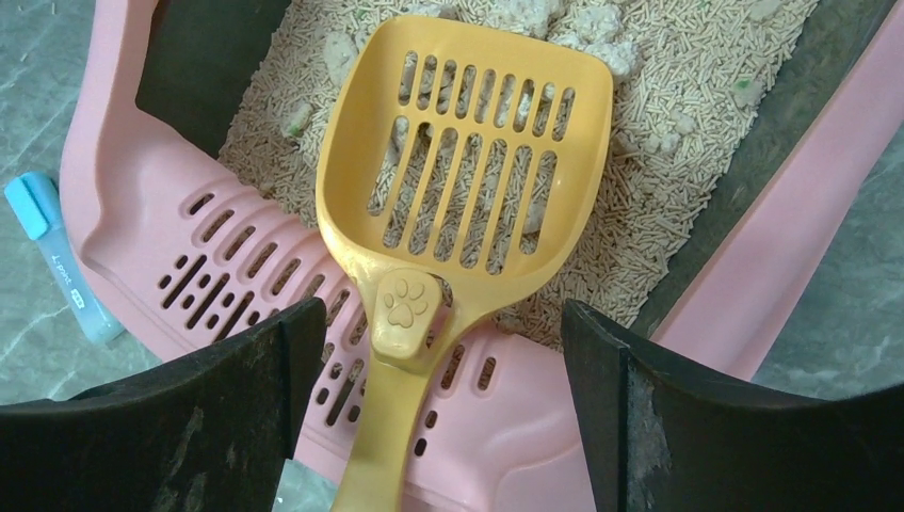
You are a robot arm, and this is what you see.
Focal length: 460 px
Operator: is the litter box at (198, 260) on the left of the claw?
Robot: Yes.
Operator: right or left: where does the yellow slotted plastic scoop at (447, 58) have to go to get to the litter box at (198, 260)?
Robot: Left.
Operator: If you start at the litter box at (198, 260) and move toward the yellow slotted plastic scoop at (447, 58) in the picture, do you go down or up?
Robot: Up.
